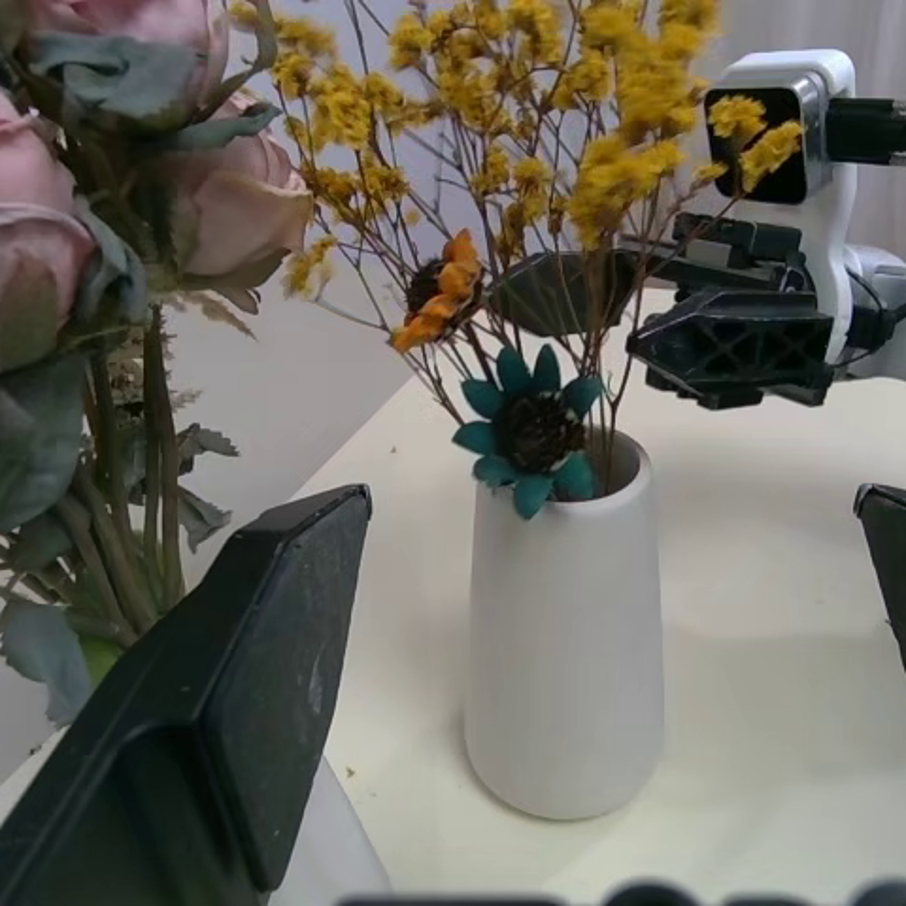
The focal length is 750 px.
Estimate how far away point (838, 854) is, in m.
0.266
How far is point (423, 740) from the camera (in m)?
0.313
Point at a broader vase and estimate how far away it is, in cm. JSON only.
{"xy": [567, 689], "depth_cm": 24.8}
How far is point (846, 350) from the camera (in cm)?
30.1
